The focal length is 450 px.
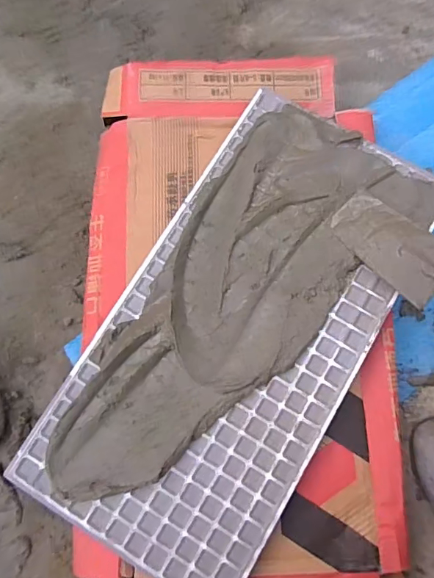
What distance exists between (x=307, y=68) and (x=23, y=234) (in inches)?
19.19

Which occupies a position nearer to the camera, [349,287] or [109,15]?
[349,287]

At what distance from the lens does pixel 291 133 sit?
59.5 centimetres

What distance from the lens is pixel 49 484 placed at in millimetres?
532

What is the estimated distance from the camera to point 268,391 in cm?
54.0

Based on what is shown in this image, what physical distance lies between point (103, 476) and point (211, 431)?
13.0 cm

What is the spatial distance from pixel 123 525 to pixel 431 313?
486mm

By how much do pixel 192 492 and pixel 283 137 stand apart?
460 mm

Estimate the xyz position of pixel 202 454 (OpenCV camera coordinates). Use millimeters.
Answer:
(-16, 194, 530)

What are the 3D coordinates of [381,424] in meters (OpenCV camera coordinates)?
(0.207, 0.170, 0.555)

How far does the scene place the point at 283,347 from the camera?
0.540 m

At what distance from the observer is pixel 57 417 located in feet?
1.802

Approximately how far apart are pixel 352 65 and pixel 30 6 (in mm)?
547

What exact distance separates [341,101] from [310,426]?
1.665 ft

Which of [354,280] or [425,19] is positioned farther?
[425,19]

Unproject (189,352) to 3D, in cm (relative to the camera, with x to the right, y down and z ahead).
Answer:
(-3.2, 7.7, 55.2)

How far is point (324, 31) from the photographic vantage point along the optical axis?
73.1cm

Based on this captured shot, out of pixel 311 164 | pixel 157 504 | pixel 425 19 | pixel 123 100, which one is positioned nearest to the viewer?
pixel 157 504

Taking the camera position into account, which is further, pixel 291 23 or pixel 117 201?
pixel 291 23

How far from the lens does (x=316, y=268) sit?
56.0cm

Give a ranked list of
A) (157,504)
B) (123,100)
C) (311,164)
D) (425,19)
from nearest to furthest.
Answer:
(157,504) < (311,164) < (123,100) < (425,19)

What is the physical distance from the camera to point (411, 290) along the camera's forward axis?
520mm

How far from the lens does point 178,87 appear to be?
655 millimetres
